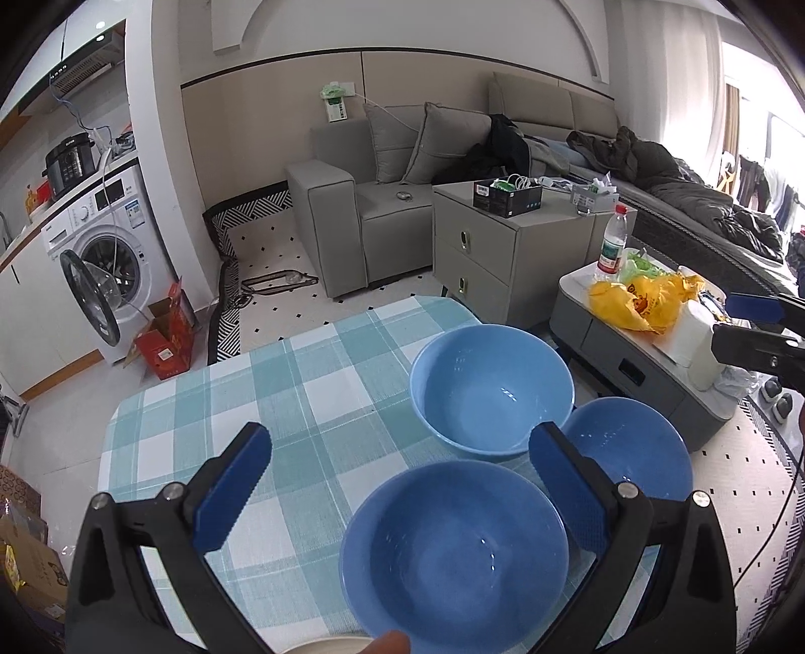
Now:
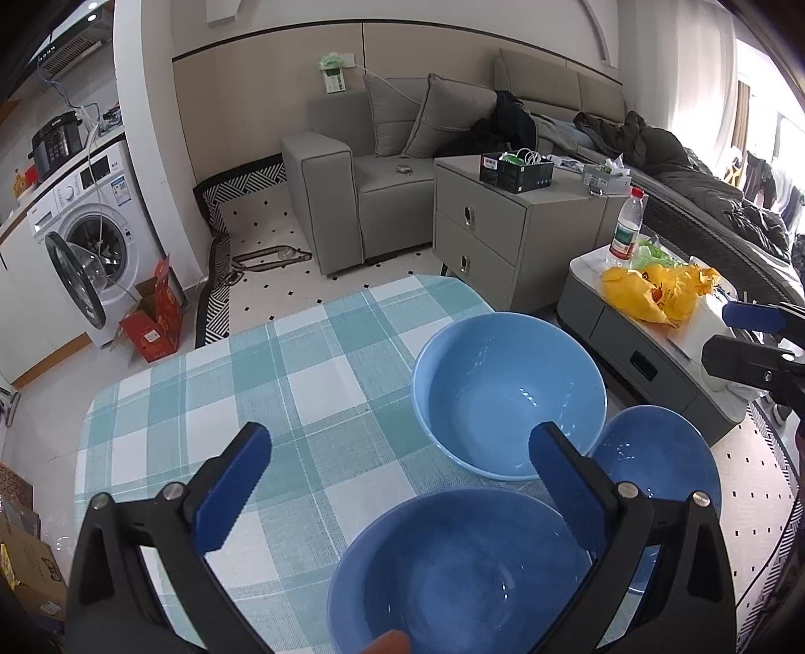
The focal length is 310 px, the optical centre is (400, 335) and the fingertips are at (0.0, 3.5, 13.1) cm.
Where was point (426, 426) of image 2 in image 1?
[425, 421]
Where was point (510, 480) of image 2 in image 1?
[496, 455]
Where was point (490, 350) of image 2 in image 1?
[473, 355]
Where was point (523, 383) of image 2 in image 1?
[505, 383]
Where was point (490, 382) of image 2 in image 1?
[478, 383]
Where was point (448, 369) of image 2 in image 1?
[439, 371]
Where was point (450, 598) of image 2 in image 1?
[443, 563]
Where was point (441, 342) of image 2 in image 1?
[433, 349]
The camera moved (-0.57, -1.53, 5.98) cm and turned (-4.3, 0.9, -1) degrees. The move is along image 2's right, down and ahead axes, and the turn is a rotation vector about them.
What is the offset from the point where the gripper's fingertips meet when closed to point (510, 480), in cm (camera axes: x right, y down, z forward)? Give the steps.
In image 1: (496, 455)
Lens distortion: too large to triangulate
Estimated depth ≈ 17.8 cm
Right of the camera ≈ 7.2 cm
Down from the camera ≈ 9.6 cm
Offset = (right, down, depth) − fingertips = (7.2, 9.6, 17.8) − (0.0, 3.5, 13.1) = (7.2, 6.1, 4.7) cm
Would closing now pinch that exact spot? no
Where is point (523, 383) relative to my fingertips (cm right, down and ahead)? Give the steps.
In image 1: (505, 383)
Lens distortion: small
With the camera's turn undone = (505, 383) rotated by (4.3, -0.9, 1) degrees = (498, 361)
Parallax in x = 498 − 523 = -25 px
Pixels from centre = 498 − 400 = 98 px
Depth = (focal length × move right − pixels from centre × move ahead) / parallax = (310 × (-0.57) − 98 × 5.98) / (-25) = (-176.7 − 586.04) / (-25) = -762.74 / (-25) = 30.5 cm
Right of the camera ≈ 13.0 cm
Down from the camera ≈ 5.1 cm
Offset = (right, down, depth) − fingertips = (13.0, 5.1, 30.5) − (0.0, 3.5, 13.1) = (13.0, 1.6, 17.4) cm
Would closing now pinch that exact spot? no
